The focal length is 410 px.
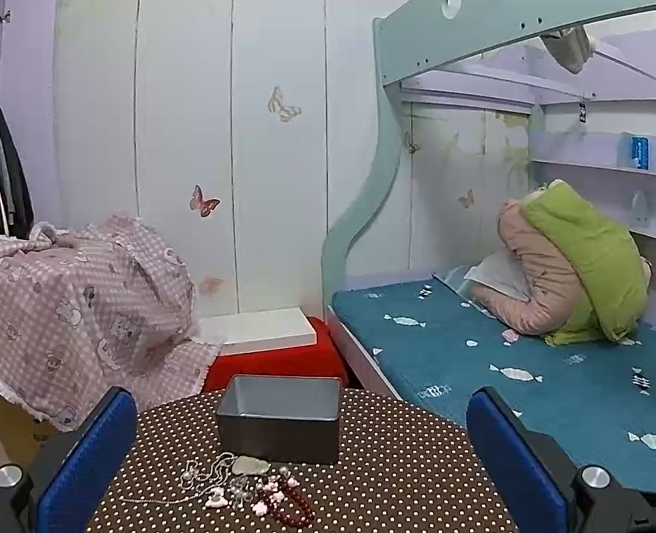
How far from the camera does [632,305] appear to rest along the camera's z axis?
3.809ft

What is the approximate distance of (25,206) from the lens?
4.091 feet

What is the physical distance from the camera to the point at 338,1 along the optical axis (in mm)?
1546

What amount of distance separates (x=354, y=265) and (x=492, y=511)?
1.520 meters

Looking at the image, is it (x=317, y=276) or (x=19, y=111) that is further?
(x=317, y=276)

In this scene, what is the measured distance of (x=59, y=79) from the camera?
130.1cm

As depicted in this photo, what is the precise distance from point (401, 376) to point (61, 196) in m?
1.471

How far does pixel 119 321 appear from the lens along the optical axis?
1036mm

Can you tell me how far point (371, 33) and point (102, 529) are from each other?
1.902 m

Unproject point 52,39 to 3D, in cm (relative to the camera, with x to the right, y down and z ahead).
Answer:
(-109.5, -93.4, 120.0)

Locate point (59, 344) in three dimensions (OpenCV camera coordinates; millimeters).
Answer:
(-668, 193, 855)

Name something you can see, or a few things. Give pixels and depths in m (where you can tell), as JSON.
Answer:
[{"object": "pink checked cloth", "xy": [69, 313], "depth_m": 0.847}, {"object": "red box", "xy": [275, 355], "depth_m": 1.482}, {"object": "dark red bead bracelet", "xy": [297, 504]}, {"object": "open grey box", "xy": [278, 418], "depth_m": 0.433}, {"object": "teal mattress", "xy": [569, 373], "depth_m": 1.092}]

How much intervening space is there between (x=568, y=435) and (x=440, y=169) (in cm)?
134.8

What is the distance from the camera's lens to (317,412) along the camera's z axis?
45.5 centimetres

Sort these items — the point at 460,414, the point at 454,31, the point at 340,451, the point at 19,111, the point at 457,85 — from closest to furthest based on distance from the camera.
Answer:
the point at 340,451 < the point at 460,414 < the point at 454,31 < the point at 19,111 < the point at 457,85

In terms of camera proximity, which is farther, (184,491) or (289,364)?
(289,364)

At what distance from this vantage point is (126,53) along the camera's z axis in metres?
1.369

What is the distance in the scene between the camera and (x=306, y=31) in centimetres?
154.9
